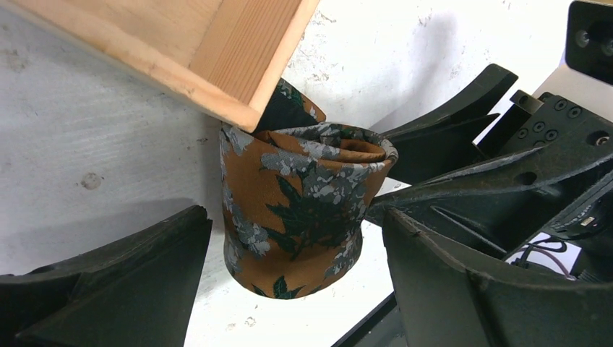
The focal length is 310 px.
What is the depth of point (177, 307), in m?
0.113
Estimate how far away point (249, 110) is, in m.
0.096
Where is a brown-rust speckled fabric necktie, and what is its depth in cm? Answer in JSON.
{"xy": [303, 173], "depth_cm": 11.0}
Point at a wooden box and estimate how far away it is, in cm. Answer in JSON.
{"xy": [209, 47], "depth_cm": 12.2}
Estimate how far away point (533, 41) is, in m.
0.422
